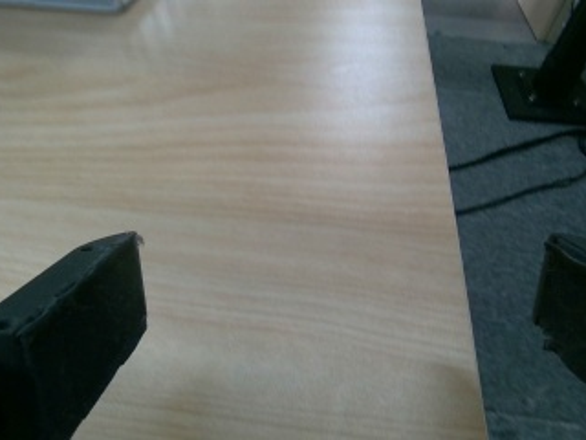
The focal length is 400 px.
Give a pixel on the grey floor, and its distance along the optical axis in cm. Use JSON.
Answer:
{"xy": [524, 171], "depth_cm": 110.2}

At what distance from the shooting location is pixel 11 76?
0.201 metres

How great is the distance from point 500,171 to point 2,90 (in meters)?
1.168

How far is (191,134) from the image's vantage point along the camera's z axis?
173 millimetres

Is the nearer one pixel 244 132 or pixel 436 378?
pixel 436 378

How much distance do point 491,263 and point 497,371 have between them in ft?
0.838

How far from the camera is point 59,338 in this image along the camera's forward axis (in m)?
0.062

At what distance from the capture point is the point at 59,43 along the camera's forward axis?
220mm

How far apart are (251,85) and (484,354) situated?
80.7cm

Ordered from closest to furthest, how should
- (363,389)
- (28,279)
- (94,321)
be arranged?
(94,321), (363,389), (28,279)

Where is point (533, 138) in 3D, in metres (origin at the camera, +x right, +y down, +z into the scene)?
(0.737, -0.249, 1.187)

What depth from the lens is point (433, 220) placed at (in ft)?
0.470

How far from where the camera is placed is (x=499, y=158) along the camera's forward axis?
3.725 ft

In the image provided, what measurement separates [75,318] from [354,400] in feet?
0.241

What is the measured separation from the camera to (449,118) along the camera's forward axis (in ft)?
4.112

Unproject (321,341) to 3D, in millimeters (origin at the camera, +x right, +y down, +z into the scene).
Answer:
(8, 36, 117)

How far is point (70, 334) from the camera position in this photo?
65mm

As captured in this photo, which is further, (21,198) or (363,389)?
(21,198)
